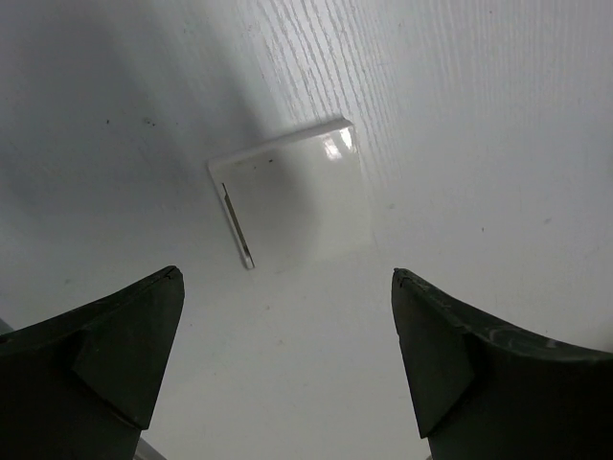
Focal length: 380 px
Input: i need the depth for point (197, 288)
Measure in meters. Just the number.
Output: 0.233
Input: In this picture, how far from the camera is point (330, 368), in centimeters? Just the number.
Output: 29.6
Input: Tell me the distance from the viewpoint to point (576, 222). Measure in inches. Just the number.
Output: 10.8
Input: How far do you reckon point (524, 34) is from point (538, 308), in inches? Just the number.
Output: 8.7
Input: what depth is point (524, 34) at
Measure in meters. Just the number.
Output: 0.197
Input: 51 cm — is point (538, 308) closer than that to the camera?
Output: Yes
